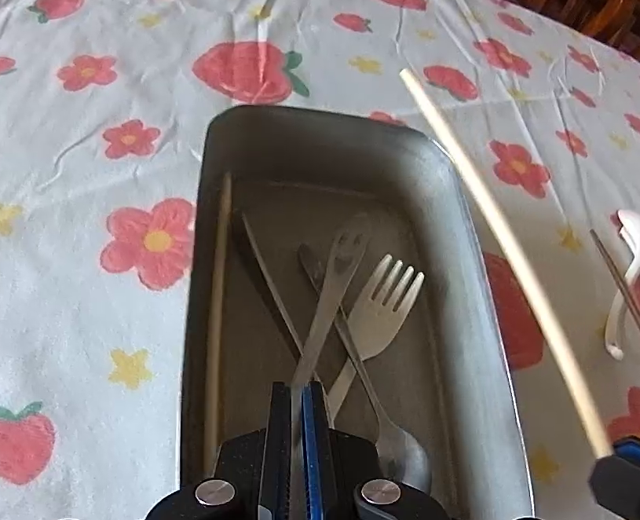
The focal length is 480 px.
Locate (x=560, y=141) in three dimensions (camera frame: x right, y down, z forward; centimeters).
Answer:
(21.0, -10.4, 37.7)

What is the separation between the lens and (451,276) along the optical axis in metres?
0.223

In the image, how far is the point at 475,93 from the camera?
1.250ft

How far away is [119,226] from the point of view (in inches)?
8.96

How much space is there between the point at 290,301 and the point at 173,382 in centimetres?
6.7

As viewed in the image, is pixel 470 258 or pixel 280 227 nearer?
pixel 470 258

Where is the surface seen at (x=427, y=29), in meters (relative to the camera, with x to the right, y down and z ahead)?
(0.107, -0.226, 0.429)

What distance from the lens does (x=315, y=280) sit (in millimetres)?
235

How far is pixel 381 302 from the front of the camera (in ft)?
0.730

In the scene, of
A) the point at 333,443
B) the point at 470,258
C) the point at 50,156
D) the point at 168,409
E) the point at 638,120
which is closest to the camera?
the point at 333,443

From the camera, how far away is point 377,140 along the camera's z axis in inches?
9.50

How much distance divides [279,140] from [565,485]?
0.759ft

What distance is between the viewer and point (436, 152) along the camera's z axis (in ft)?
0.770

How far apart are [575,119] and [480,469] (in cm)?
37.0

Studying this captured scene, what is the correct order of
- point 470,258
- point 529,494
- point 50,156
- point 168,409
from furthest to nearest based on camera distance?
point 50,156 > point 470,258 > point 168,409 > point 529,494

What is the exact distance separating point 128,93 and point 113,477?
23.2 centimetres

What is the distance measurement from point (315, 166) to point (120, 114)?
127mm

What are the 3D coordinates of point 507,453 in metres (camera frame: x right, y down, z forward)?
(0.072, 0.072, 0.163)

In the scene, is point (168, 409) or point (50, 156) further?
point (50, 156)

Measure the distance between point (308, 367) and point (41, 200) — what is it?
163mm

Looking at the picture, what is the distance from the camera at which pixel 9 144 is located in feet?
0.785

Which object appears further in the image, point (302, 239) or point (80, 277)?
point (302, 239)

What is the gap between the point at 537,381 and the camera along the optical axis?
0.779 feet
